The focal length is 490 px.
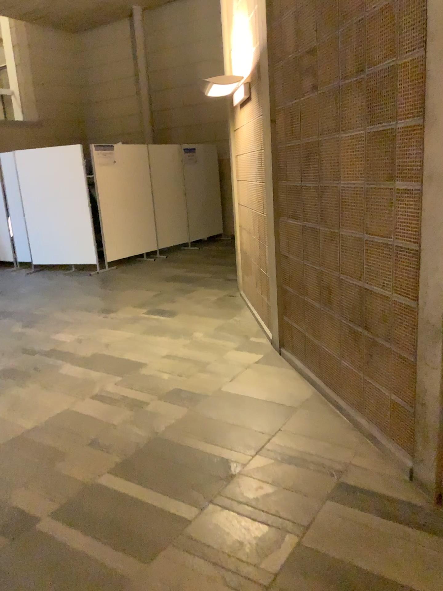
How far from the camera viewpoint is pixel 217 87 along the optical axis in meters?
4.46

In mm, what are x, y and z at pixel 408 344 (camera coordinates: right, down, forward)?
(839, 245, 2191)

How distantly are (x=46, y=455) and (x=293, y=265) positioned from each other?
6.42 ft

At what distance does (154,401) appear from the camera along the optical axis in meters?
3.23

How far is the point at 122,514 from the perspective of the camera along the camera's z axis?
2.17 m

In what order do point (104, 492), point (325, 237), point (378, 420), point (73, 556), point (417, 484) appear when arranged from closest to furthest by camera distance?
point (73, 556) → point (417, 484) → point (104, 492) → point (378, 420) → point (325, 237)

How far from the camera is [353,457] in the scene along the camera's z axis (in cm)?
247

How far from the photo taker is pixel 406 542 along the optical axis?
75.0 inches

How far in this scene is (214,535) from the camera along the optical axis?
6.59 feet

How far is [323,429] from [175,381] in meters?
1.20

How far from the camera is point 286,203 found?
3379 mm

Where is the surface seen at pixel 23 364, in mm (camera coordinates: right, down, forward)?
(-1617, 620, 4020)

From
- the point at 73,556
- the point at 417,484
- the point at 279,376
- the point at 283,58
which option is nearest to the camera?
the point at 73,556

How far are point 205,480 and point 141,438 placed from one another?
0.56 meters

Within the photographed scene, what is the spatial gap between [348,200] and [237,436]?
1.41 m

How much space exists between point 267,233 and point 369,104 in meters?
1.78

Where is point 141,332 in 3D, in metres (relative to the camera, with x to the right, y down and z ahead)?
(-0.76, 0.41, 4.65)

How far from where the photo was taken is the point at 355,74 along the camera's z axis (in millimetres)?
2320

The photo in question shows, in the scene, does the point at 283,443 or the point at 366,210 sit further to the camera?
the point at 283,443

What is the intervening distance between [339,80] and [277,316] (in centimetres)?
191

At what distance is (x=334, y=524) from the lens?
2.02m

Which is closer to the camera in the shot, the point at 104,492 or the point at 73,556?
the point at 73,556

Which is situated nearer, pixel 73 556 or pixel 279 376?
pixel 73 556
